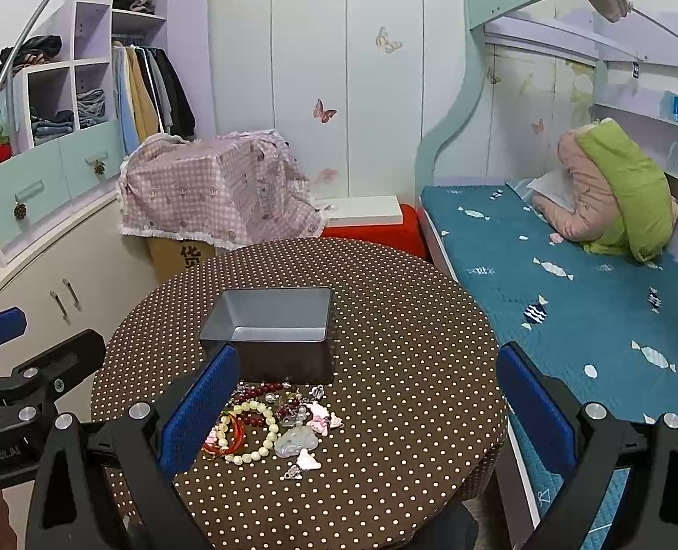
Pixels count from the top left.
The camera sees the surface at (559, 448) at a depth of 5.8 cm.
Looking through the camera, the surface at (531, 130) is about 143.4 cm away.
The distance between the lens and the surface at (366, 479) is 23.9 cm.
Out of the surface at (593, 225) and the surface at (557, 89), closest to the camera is the surface at (593, 225).
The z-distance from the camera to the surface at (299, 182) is 148.8 cm.
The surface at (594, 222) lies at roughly 93.1 cm from the camera.
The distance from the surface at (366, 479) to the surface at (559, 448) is 22.9 cm.
